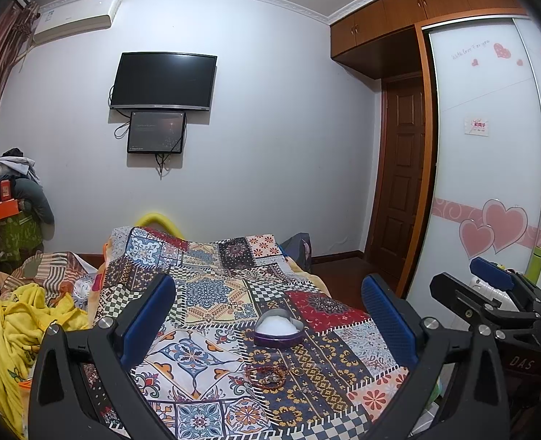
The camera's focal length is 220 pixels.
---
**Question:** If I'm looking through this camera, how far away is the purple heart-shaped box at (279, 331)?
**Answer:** 41.0 cm.

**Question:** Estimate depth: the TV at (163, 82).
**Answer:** 117.2 cm.

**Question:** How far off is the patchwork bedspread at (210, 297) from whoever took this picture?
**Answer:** 52.1 cm.

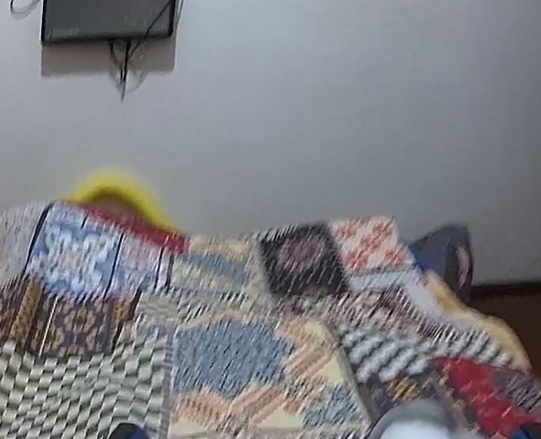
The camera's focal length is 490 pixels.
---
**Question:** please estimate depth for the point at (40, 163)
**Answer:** 143.1 cm.

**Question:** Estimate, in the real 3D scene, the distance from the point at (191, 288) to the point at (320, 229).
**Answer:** 34.4 cm.

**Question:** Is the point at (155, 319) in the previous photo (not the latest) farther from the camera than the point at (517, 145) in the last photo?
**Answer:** No.

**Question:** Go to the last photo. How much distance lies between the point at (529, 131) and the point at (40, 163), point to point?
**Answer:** 179.6 cm.

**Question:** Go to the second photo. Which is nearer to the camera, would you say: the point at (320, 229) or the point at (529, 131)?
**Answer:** The point at (320, 229).

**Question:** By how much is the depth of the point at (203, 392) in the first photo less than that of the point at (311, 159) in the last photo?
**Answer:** 137.8 cm.

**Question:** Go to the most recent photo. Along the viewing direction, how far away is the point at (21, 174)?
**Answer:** 142.4 cm.

